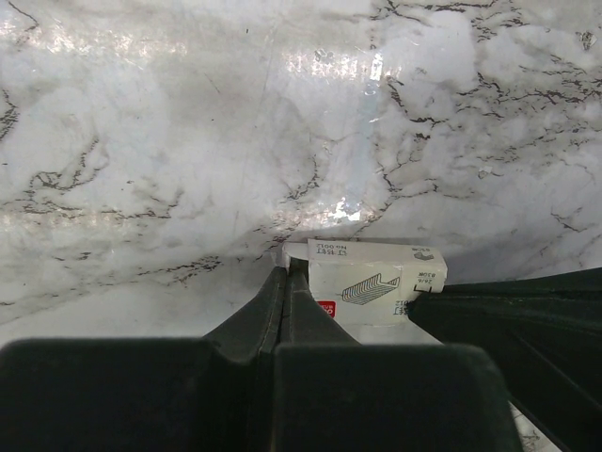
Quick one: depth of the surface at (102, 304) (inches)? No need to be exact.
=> That's 6 inches.
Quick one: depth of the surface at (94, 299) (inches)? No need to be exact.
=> That's 6 inches.
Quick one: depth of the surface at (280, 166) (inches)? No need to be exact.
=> That's 6 inches.
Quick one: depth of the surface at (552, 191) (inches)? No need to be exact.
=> That's 7 inches.
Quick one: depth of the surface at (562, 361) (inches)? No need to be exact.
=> That's 5 inches.
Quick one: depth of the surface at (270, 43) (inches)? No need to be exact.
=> That's 5 inches.
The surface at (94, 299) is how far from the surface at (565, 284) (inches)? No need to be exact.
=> Roughly 7 inches.
